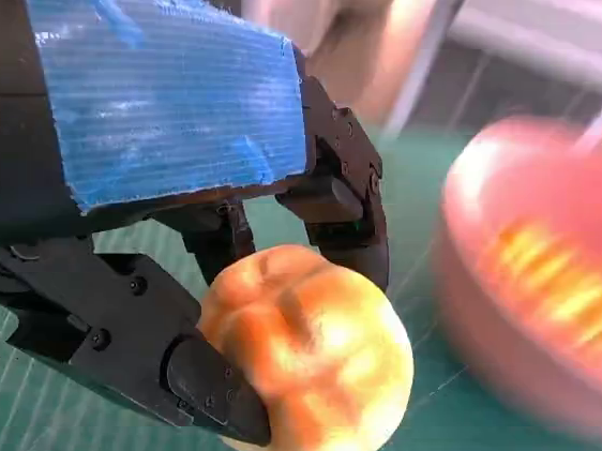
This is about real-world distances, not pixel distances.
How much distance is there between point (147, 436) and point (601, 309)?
0.253m

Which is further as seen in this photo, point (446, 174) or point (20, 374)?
point (446, 174)

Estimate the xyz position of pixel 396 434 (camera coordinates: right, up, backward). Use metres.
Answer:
(0.049, -0.107, -0.209)

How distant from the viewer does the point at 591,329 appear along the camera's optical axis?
23.0cm

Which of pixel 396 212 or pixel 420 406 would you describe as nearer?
pixel 420 406

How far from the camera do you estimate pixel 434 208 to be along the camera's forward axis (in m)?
0.348

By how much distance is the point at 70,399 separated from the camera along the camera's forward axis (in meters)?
0.192

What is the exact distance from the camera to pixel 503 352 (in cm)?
19.4

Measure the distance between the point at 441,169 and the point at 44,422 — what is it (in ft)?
1.148

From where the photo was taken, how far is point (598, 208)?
0.963ft

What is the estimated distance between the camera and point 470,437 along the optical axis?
0.215 m

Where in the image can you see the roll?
[316, 356]

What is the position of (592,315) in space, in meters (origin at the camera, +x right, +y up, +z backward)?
(0.168, -0.052, -0.234)

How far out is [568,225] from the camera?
0.297 metres

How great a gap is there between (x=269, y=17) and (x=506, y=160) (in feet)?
4.185

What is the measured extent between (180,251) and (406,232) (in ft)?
0.545

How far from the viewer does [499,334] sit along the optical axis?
0.191 metres

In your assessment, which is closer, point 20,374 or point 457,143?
point 20,374
